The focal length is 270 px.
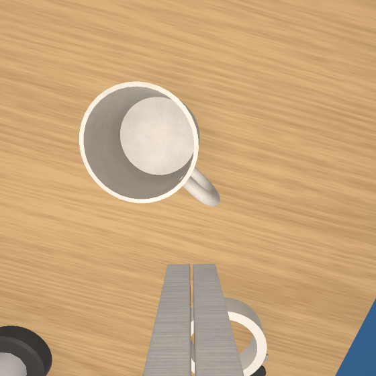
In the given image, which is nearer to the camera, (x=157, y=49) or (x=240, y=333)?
(x=157, y=49)

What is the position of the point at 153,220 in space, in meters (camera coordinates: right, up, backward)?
(-0.037, -0.034, -0.292)

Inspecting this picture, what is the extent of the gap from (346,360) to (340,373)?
0.08 m

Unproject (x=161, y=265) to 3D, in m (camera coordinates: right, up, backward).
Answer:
(-0.030, -0.088, -0.305)

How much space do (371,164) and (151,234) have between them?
23.5 centimetres

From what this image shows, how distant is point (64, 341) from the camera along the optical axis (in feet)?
1.11

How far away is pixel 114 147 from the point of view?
24.7 cm

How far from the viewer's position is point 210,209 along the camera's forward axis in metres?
0.29

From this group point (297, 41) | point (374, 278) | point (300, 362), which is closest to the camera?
point (297, 41)

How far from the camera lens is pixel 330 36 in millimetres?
240

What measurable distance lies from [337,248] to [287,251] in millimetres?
54

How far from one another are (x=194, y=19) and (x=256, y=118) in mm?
105

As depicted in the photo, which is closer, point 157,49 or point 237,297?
point 157,49

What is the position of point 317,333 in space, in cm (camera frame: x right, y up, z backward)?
(15.3, -17.1, -31.7)

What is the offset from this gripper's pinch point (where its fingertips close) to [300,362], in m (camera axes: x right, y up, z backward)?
(0.136, -0.176, -0.226)

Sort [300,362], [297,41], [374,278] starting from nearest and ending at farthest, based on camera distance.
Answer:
[297,41]
[374,278]
[300,362]

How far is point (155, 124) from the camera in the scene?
262 millimetres

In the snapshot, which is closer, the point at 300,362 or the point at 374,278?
the point at 374,278

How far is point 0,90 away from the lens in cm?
26.6

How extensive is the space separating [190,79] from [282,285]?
9.51 inches

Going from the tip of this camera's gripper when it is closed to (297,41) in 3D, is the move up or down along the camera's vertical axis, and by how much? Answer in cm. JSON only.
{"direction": "up", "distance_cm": 16.7}

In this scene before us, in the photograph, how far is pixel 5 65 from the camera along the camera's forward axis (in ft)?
0.85

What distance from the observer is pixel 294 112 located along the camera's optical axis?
0.26m

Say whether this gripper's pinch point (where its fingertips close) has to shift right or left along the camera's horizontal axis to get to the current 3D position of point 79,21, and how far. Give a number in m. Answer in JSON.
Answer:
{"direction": "left", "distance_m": 0.101}

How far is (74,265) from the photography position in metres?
0.31

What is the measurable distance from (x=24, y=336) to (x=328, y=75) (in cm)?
44.0

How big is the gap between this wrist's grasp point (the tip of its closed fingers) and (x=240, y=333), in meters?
0.27
